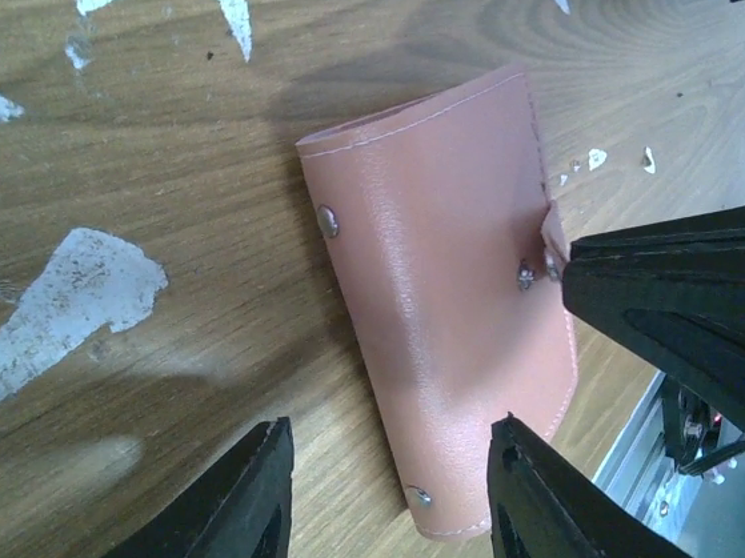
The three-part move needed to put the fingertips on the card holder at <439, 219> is 11 millimetres right, 33 millimetres up and 34 millimetres forward.
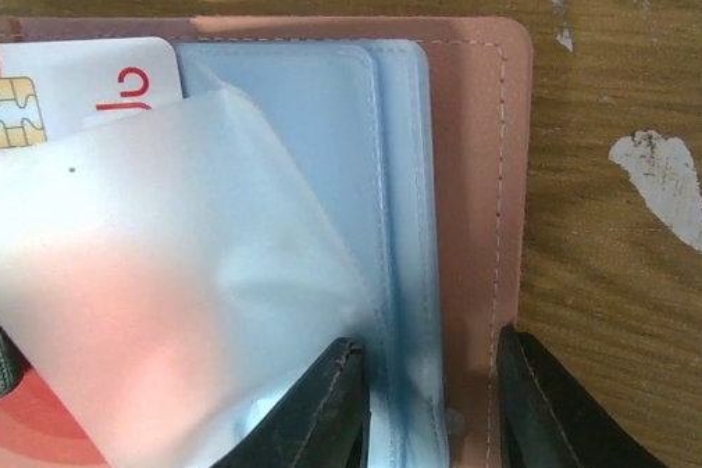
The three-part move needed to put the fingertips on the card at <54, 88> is 60 millimetres left, 47 millimetres up and 12 millimetres forward.
